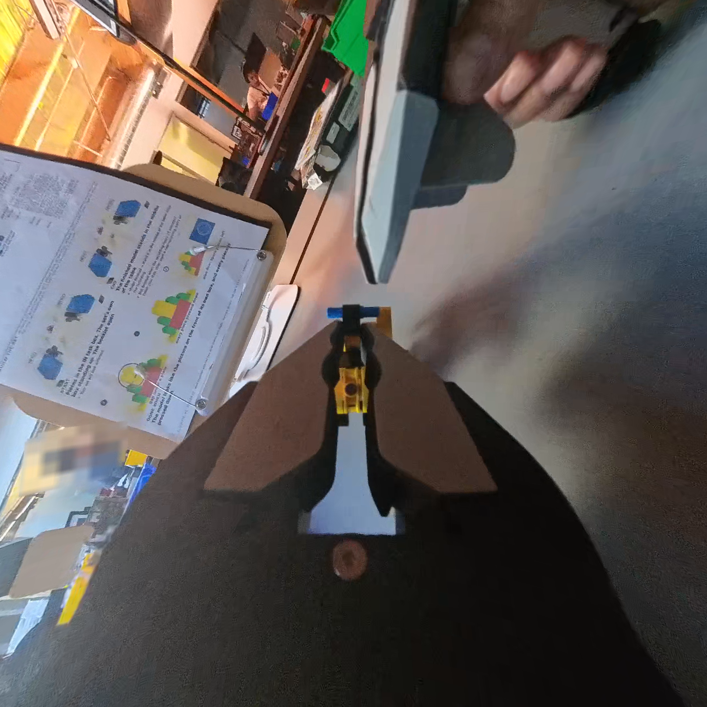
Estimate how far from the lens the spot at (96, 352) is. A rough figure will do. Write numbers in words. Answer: thirty-five centimetres
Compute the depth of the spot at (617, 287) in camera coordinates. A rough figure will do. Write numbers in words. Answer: twelve centimetres
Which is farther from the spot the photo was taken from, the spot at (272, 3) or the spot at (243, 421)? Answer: the spot at (272, 3)
